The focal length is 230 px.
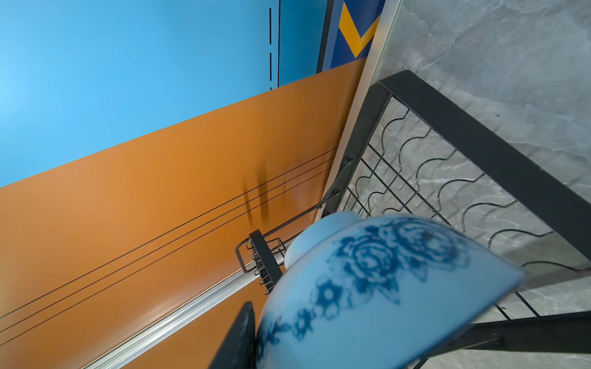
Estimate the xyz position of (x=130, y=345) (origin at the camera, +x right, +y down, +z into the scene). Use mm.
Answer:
(-459, 418, 638)

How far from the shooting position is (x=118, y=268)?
39.9cm

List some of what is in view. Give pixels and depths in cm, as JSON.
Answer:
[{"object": "blue-white floral bowl", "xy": [377, 303], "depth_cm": 6.2}]

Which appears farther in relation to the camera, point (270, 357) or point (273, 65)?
point (273, 65)

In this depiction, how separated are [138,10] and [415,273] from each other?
24.9cm

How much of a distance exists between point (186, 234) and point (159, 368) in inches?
18.49

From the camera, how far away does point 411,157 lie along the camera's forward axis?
32.6cm

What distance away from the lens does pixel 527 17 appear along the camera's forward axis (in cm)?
19.9

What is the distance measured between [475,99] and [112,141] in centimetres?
38.8

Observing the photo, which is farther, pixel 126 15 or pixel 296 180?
pixel 296 180

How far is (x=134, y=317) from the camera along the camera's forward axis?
569 mm

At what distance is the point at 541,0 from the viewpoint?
0.620 ft

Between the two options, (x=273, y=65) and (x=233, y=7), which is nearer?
(x=233, y=7)

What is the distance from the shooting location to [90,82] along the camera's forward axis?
195 mm

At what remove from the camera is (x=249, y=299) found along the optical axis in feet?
2.482

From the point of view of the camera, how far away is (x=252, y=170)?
0.420m

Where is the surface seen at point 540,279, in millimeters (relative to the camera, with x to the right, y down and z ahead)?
(272, 98, 271)

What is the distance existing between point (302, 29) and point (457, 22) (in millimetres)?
161
